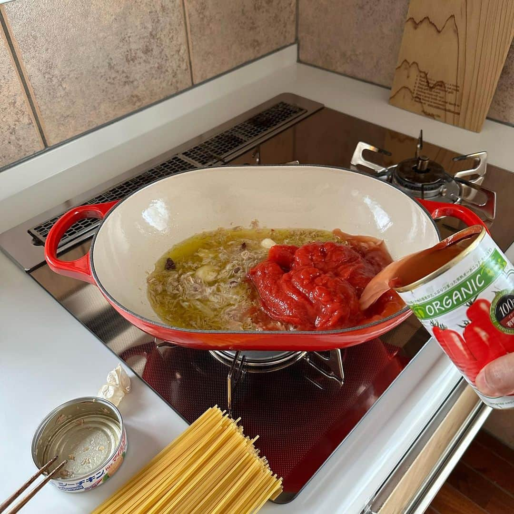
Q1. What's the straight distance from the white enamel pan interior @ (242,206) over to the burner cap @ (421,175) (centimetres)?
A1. about 18.8 centimeters

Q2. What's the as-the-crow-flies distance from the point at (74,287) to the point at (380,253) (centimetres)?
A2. about 28.2 centimeters

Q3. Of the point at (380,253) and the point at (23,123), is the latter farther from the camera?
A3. yes

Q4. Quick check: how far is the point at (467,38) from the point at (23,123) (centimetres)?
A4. about 48.6 centimeters

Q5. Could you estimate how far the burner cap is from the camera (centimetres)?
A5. about 78.8 centimeters

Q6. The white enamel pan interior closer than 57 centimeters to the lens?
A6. no

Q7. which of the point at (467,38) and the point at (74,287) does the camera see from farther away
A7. the point at (467,38)

